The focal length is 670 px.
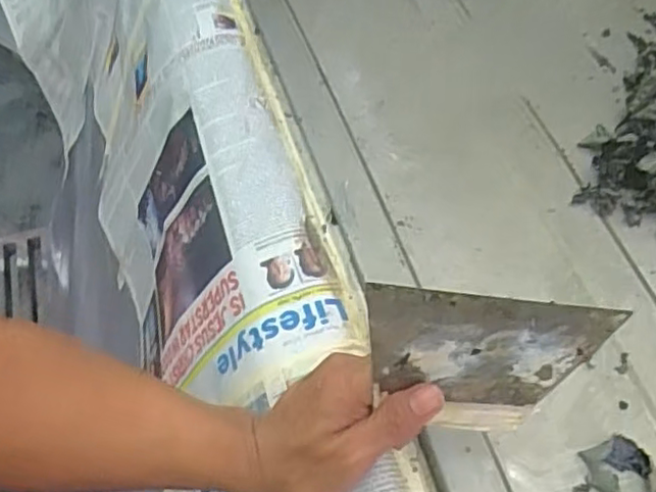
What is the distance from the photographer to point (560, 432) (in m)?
0.43

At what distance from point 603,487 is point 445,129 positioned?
11.66 inches

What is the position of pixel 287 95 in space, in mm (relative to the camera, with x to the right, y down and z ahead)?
(-38, -139, 622)

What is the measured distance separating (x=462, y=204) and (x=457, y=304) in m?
0.20

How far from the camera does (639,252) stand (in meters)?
0.51

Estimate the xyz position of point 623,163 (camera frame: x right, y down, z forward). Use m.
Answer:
(0.237, -0.066, 0.538)

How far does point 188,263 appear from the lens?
57.5cm

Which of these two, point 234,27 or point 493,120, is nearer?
point 493,120

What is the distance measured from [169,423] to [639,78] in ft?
1.59

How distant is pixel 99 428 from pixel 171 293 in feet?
0.78

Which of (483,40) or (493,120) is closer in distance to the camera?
(493,120)

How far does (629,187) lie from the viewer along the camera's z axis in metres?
0.53

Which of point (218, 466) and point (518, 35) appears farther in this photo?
point (518, 35)

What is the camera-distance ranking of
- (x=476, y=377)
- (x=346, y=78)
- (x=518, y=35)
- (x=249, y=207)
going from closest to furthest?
(x=476, y=377), (x=249, y=207), (x=346, y=78), (x=518, y=35)

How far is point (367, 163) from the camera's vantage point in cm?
57.0

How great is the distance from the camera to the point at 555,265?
1.638ft

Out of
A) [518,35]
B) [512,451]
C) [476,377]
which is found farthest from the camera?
[518,35]

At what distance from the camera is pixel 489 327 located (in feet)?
1.15

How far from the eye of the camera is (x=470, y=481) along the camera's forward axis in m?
0.42

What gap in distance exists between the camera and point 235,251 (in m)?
0.53

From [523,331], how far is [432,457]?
12.8 cm

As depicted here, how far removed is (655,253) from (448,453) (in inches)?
8.82

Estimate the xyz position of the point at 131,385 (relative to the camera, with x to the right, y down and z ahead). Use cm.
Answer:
(-10.9, 7.7, 37.3)
